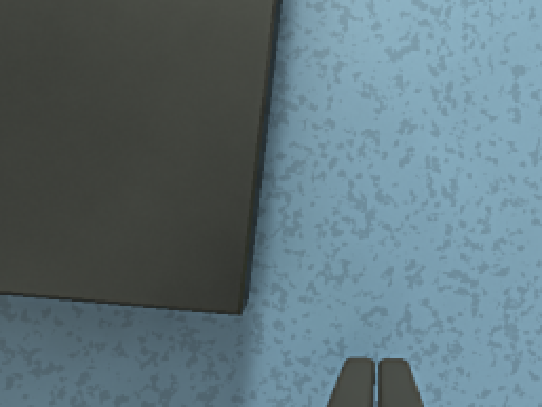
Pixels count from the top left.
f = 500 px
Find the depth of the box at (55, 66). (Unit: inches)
Somewhere near 4.6 in.

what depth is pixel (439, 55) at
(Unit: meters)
0.137 m.

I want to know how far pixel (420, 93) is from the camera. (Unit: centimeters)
Around 13.6 cm.

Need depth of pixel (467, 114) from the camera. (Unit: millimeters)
The depth is 135 mm.

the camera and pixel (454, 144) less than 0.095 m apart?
No

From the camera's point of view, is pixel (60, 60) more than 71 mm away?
Yes

